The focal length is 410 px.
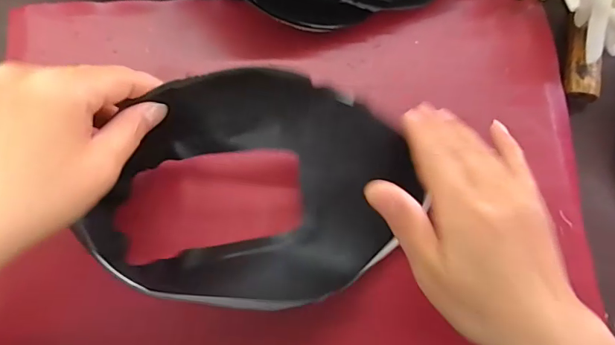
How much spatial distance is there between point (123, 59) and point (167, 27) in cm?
4.1

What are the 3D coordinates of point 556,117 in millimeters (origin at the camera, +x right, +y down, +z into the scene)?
(194, -43, 322)

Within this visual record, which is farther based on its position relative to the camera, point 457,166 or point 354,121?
point 354,121

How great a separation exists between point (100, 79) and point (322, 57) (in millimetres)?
169

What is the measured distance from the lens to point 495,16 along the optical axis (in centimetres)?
33.6

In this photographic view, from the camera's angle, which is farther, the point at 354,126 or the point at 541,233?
the point at 354,126

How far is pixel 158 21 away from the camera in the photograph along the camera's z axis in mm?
319

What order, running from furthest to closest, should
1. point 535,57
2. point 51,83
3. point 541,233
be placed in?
point 535,57, point 541,233, point 51,83

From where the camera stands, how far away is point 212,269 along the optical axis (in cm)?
25.8

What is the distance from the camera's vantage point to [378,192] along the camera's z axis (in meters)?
0.217

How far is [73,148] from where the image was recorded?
0.631 feet

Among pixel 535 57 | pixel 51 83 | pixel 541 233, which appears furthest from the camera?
pixel 535 57

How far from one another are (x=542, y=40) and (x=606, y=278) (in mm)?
198

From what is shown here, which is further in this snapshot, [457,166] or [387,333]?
[387,333]

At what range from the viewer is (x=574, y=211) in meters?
0.301

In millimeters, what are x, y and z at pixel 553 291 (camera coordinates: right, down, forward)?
(122, 59, 205)

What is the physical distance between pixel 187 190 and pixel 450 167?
175 mm

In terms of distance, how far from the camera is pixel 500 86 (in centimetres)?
32.1

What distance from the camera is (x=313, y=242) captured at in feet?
0.881

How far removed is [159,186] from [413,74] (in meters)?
0.207

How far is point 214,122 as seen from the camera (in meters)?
0.265

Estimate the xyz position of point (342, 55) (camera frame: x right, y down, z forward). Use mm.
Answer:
(27, -92, 325)

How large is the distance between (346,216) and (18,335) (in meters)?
0.230
